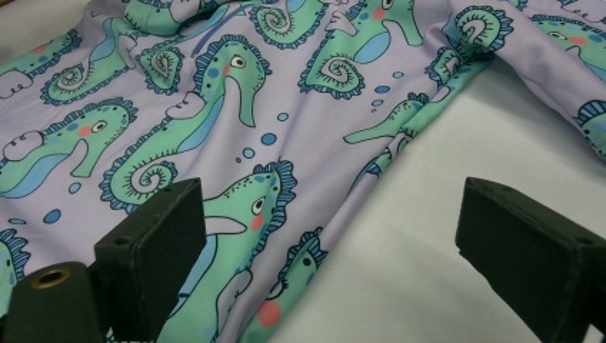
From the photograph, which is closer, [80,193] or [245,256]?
[245,256]

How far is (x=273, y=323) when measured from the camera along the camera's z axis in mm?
108

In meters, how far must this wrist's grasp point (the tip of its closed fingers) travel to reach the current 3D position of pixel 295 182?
0.029

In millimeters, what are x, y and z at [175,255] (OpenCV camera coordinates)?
(-31, 20, 75)

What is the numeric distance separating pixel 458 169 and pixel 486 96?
52 mm

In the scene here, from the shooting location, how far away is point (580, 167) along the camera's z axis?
0.427 feet

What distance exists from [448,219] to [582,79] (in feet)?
0.265

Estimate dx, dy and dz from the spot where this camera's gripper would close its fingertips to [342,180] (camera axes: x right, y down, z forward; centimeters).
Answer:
(0.9, -0.2, 2.6)

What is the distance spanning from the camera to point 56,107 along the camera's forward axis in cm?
19.9

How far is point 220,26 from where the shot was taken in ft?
0.656

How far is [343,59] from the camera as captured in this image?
0.184m

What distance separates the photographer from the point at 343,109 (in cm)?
16.4

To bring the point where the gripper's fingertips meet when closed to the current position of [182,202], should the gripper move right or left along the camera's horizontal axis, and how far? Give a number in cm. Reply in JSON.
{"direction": "left", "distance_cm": 4.0}

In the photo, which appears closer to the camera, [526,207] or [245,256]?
[526,207]

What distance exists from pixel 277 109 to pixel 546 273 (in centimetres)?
13.9

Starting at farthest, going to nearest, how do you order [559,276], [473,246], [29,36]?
[29,36], [473,246], [559,276]

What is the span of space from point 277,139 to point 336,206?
0.166 ft

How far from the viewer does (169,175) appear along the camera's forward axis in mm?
154

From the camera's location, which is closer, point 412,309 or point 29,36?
point 412,309

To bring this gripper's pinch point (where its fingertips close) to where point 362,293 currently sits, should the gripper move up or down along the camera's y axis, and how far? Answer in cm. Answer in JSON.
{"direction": "down", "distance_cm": 3.8}

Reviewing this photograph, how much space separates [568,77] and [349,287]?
126 mm

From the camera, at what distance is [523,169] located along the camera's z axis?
5.24 inches

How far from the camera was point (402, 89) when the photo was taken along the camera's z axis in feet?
0.561

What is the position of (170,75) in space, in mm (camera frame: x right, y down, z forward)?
(-83, -60, 194)

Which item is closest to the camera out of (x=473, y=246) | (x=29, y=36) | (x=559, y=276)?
(x=559, y=276)

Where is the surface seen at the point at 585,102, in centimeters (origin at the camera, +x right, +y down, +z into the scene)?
(11.6, -2.8, 12.6)

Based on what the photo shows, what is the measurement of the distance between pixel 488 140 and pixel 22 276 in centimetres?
21.1
